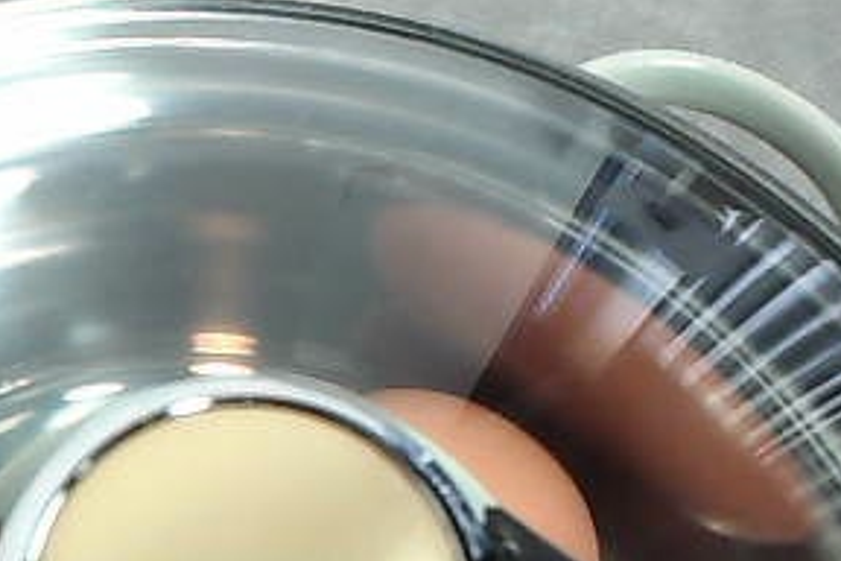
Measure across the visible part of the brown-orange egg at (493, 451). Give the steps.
True size: about 4.0 cm
Edges: (418, 388), (597, 539)
Size in pixels = sqrt((597 - 418)^2 + (539 - 388)^2) = 234 px
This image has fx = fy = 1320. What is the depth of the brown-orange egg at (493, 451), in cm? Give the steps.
Depth = focal length * true size / size in pixels = 1320 * 4.0 / 234 = 22.6 cm
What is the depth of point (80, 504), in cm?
11.2
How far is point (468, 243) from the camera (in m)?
0.228
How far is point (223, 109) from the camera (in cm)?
22.6
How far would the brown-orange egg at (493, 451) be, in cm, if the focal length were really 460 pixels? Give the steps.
Depth = focal length * true size / size in pixels = 460 * 4.0 / 234 = 7.9 cm
